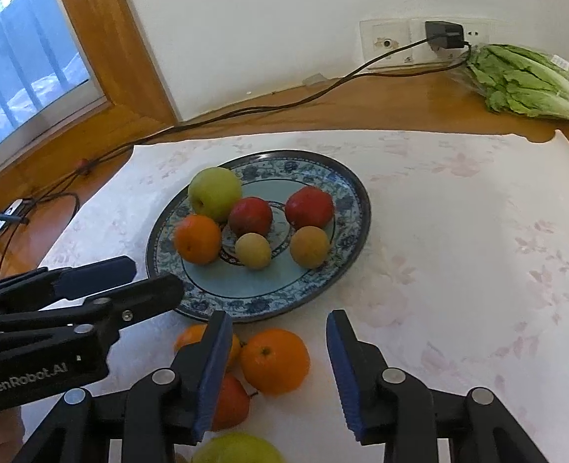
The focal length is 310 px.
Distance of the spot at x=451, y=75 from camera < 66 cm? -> Yep.
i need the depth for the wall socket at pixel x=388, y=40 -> Depth: 41.6 cm.
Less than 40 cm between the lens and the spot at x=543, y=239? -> Yep.
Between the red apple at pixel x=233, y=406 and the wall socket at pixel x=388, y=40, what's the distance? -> About 53.1 cm apart.
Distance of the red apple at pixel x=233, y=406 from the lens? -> That's 13.3 cm.
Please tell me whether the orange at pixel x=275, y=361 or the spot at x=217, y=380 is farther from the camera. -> I'd go with the orange at pixel x=275, y=361.
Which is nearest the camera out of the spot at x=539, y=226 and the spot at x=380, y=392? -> That's the spot at x=380, y=392.
